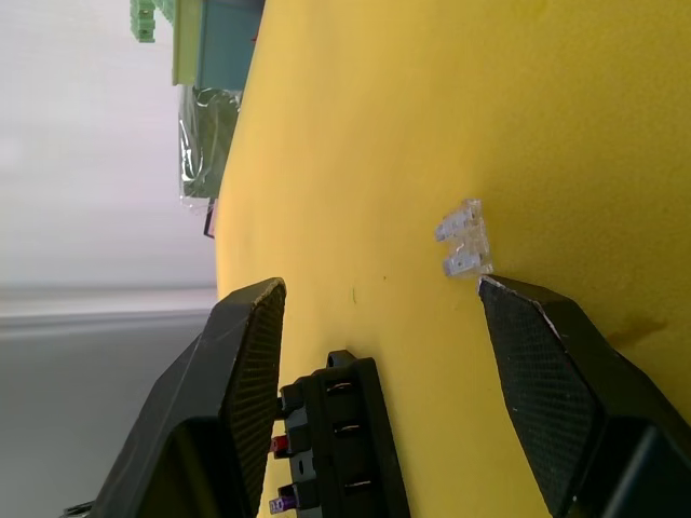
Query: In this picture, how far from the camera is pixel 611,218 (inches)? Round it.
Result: 3 inches
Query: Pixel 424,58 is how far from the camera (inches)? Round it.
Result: 5 inches
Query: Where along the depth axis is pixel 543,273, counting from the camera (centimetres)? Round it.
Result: 8 centimetres
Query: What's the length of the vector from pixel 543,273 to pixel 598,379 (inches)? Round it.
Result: 1 inch
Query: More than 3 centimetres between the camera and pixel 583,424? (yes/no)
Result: yes
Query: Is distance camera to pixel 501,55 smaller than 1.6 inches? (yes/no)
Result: no
